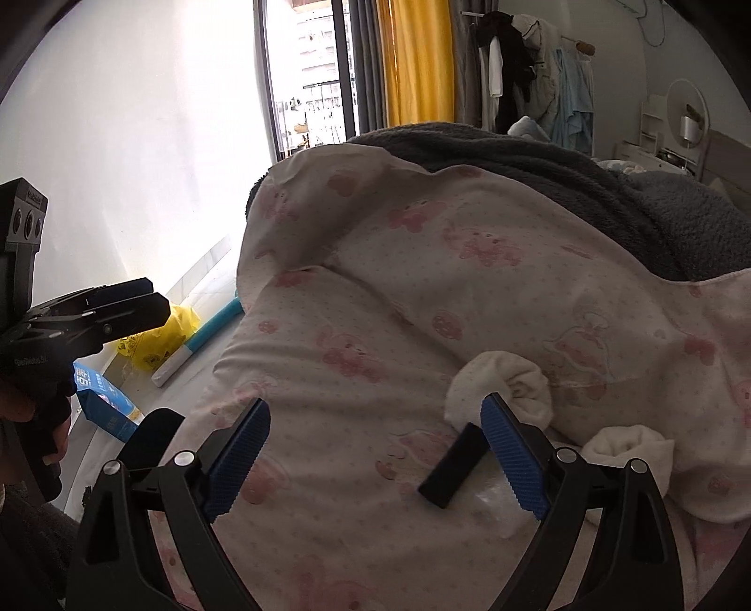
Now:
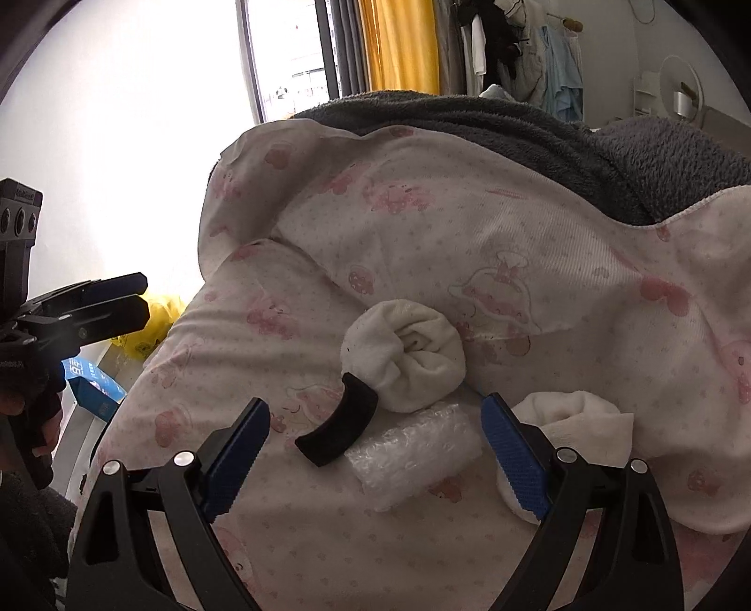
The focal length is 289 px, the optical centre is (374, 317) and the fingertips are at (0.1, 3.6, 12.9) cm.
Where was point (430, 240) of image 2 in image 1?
[526, 297]
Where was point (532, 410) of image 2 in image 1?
[607, 442]
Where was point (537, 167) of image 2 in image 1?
[594, 222]
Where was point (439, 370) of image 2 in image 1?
[540, 414]
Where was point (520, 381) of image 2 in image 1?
[593, 419]
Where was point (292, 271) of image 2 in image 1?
[356, 305]
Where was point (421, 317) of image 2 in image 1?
[524, 369]
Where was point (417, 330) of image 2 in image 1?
[522, 381]
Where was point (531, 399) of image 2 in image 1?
[603, 433]
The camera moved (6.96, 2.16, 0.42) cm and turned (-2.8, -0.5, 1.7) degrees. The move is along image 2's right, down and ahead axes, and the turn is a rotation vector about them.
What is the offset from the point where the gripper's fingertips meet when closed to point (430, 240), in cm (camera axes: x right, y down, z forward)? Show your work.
Same point in image 1: (526, 297)
Lens distortion: too large to triangulate
Depth by eye ~ 17.1 cm
Right of the camera ~ 3.4 cm
Down from the camera ~ -4.7 cm
From the fingertips = (right, down, depth) - fingertips = (3.4, -4.7, 17.1) - (0.1, 3.6, 12.9) = (3.3, -8.3, 4.2) cm
Between the fingers? no
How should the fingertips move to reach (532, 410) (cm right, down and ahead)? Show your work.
Same point in image 1: (607, 442)
Lens distortion: too large to triangulate
Depth by eye ~ 11.9 cm
Right of the camera ~ 7.6 cm
Down from the camera ~ 4.5 cm
From the fingertips = (right, down, depth) - fingertips = (7.6, 4.5, 11.9) - (0.1, 3.6, 12.9) = (7.5, 0.9, -1.0) cm
Between the fingers? no
